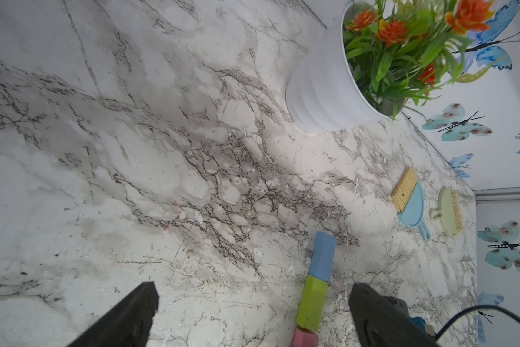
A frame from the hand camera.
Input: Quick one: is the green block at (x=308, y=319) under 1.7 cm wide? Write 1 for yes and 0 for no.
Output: 0
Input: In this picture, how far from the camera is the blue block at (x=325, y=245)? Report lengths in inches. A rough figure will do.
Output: 12 in
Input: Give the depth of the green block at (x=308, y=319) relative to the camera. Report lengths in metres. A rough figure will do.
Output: 0.27 m
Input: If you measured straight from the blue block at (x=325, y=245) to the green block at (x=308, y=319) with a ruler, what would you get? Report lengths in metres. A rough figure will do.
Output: 0.09 m
